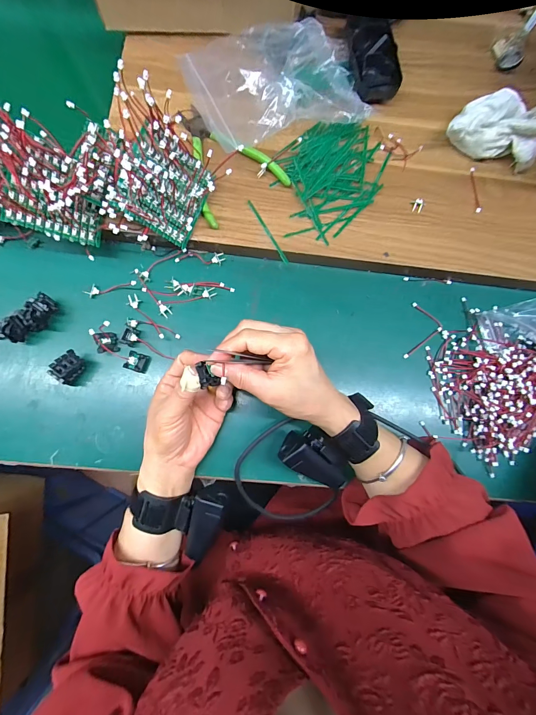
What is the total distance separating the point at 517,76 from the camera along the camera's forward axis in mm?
417

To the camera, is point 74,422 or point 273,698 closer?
point 273,698

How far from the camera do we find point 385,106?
1.278ft

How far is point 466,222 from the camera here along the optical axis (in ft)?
1.236

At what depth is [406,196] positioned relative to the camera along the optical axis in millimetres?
378

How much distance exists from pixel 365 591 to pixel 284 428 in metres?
0.165

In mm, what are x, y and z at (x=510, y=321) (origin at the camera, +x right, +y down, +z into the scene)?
(292, -43, 385)

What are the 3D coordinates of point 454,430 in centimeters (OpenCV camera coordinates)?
(21.6, 8.4, 37.2)

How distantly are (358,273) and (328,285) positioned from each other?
0.129 feet

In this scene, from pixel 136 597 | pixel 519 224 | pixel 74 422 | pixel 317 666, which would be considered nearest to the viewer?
pixel 317 666

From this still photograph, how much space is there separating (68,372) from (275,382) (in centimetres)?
22.5

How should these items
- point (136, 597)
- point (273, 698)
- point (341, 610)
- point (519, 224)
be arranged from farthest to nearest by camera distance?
point (519, 224), point (136, 597), point (341, 610), point (273, 698)

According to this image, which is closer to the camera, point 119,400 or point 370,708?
point 370,708

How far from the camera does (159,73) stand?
1.252 ft

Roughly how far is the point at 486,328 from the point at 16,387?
54.0 cm

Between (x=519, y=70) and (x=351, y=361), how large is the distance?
44.2cm

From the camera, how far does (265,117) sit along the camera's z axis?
34.3cm

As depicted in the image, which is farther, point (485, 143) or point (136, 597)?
point (485, 143)

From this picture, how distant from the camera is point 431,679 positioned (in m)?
0.183

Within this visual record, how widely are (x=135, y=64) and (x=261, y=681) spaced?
0.601 metres

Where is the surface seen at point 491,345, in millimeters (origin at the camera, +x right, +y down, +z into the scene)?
(265, -14, 380)

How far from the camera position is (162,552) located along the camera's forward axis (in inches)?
12.33

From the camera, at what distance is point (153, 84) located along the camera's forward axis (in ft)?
1.246
